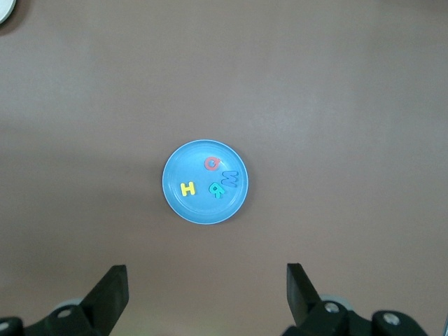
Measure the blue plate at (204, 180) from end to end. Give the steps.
Physical size ≈ 19.8 cm
Opposite edges: (162, 182), (248, 182)
Apparent size = 248 - 162 = 86 px
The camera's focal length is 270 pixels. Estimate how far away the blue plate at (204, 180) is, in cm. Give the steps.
Depth = focal length · physical size / apparent size = 270 · 19.8 / 86 = 62.2 cm
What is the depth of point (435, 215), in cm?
63.9
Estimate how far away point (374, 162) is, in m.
0.630
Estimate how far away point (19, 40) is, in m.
0.625
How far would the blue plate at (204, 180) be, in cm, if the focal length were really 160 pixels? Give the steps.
Depth = focal length · physical size / apparent size = 160 · 19.8 / 86 = 36.8 cm
